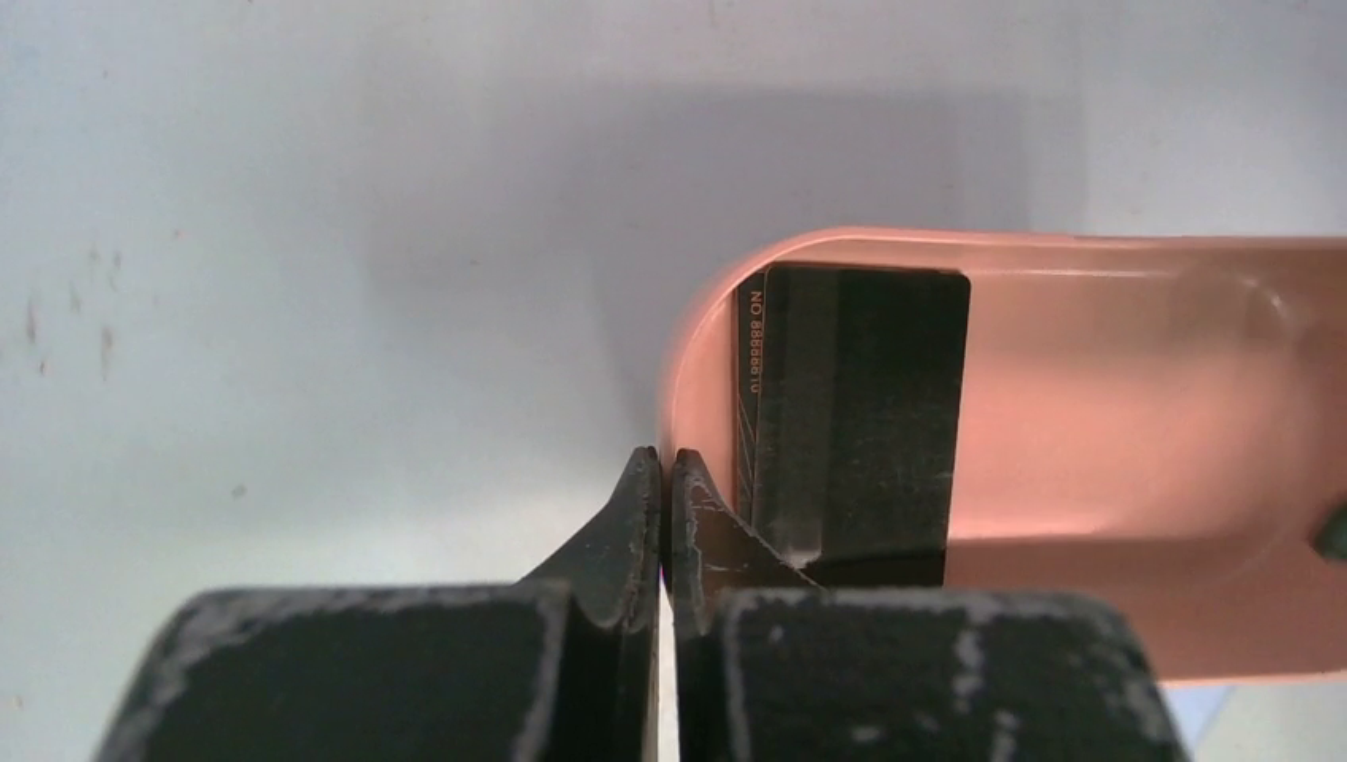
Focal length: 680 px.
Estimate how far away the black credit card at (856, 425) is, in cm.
17.9
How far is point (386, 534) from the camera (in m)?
0.17
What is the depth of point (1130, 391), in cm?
18.4
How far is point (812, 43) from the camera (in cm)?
21.3
